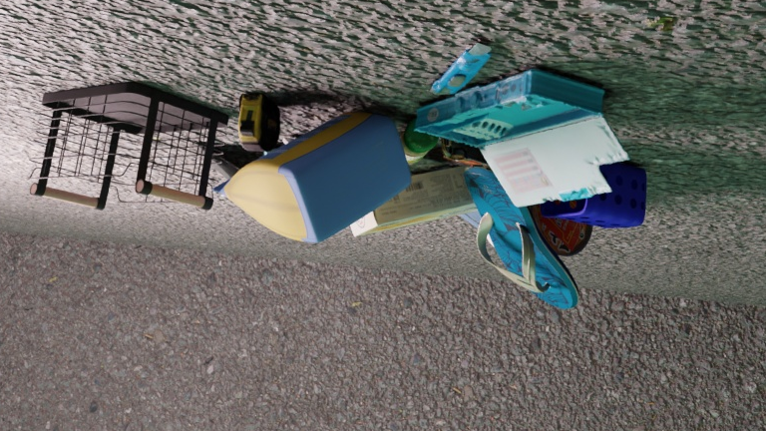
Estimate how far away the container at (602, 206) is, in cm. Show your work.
Edge pixels: (539, 205), (646, 205)
True size ≈ 14.0 cm
Apparent size = 646 - 539 = 107 px
Focal length ≈ 920 px
Distance = focal length · true size / apparent size = 920 · 14.0 / 107 = 120.4 cm
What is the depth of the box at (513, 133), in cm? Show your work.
Edge pixels: (418, 131), (612, 131)
True size ≈ 20.8 cm
Apparent size = 612 - 418 = 194 px
Distance = focal length · true size / apparent size = 920 · 20.8 / 194 = 98.6 cm
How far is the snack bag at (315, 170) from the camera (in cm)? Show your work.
Edge pixels: (247, 214), (398, 131)
True size ≈ 20.7 cm
Apparent size = √((398 - 247)² + (214 - 131)²) = 172 px
Distance = focal length · true size / apparent size = 920 · 20.7 / 172 = 110.7 cm
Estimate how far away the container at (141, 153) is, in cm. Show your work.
Edge pixels: (43, 145), (215, 145)
True size ≈ 22.3 cm
Apparent size = 215 - 43 = 172 px
Distance = focal length · true size / apparent size = 920 · 22.3 / 172 = 119.3 cm
